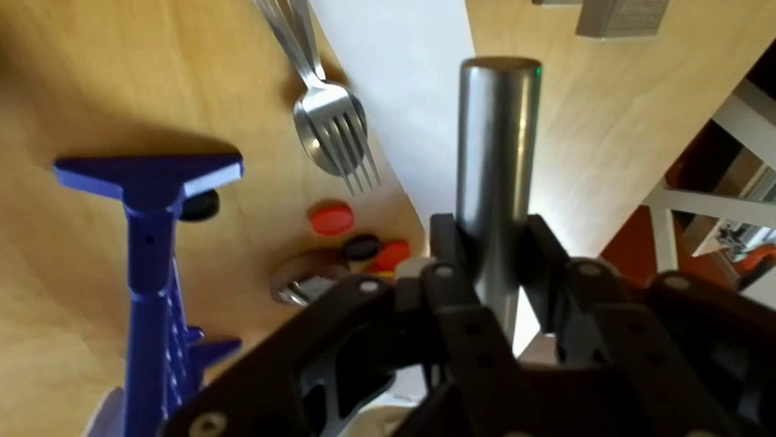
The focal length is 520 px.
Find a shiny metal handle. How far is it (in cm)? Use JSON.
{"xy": [501, 80], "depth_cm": 13.7}
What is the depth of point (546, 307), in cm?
13.4
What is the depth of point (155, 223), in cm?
28.6
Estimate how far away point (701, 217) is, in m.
0.61
